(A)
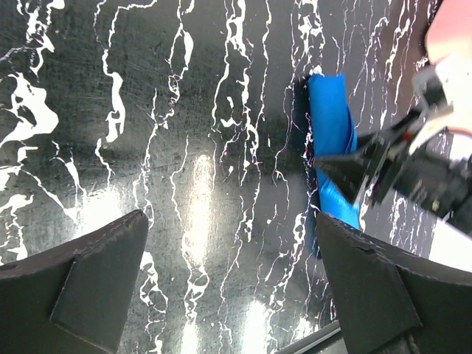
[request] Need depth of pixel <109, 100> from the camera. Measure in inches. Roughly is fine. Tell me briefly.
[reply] Depth: 9 inches.
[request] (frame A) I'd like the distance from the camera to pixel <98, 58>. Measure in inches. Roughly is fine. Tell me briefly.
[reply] Maybe 8 inches.
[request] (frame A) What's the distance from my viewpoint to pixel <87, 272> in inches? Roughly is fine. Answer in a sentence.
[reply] It's roughly 3 inches from the lens.
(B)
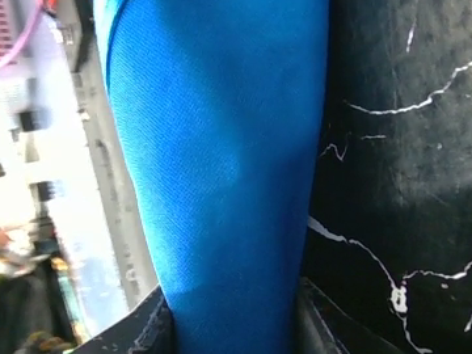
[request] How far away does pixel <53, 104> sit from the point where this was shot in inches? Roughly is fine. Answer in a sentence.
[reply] The depth is 22 inches.
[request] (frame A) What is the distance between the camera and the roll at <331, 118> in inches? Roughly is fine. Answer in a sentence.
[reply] It's about 14 inches away.
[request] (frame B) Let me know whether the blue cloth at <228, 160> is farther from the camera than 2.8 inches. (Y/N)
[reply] Y.
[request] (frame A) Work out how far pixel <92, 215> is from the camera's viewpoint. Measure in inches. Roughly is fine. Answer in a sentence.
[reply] I'd estimate 9 inches.
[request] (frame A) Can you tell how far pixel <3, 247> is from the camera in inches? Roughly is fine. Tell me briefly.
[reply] 8 inches, roughly.
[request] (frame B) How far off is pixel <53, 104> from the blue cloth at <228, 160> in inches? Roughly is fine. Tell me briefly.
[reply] roughly 19 inches
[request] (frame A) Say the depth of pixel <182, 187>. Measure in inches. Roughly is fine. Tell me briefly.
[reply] Depth: 11 inches.
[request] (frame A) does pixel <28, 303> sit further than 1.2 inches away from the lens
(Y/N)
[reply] Y.
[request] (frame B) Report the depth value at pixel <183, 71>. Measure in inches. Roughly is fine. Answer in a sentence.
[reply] Its depth is about 4 inches.
